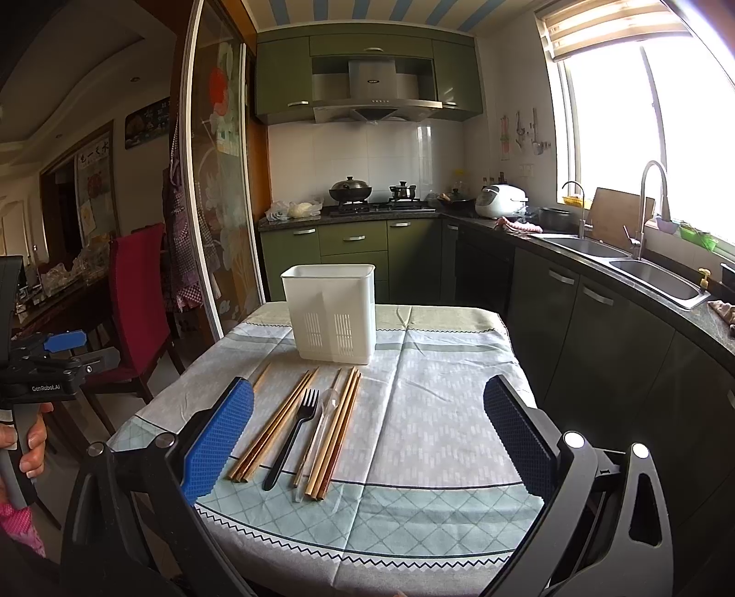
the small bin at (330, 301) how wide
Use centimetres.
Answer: 14
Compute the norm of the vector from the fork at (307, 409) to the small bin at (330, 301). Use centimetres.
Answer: 17
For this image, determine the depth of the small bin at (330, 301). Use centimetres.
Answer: 43
